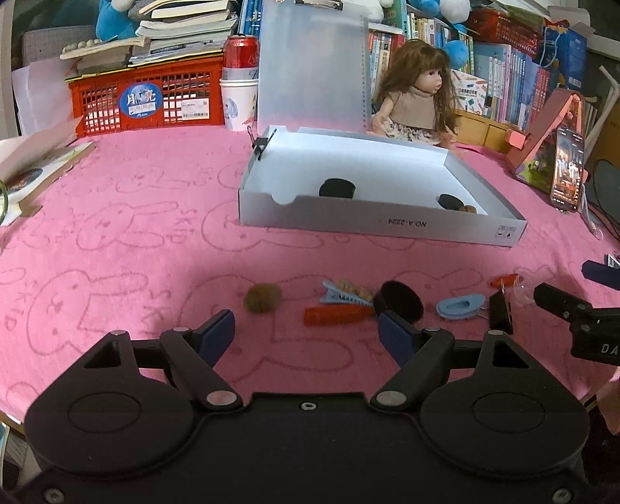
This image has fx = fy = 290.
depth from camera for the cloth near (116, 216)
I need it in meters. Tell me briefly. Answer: The depth of the cloth near (116, 216) is 0.245 m.
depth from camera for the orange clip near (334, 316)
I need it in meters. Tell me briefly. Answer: The depth of the orange clip near (334, 316) is 0.175 m.
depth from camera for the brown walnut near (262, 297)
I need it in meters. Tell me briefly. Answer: The depth of the brown walnut near (262, 297) is 0.173 m.
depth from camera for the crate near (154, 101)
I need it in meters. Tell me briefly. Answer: The depth of the crate near (154, 101) is 0.489 m.
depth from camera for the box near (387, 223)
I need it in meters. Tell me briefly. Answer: The depth of the box near (387, 223) is 0.249 m.
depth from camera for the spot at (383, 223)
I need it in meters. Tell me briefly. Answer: The depth of the spot at (383, 223) is 0.249 m.
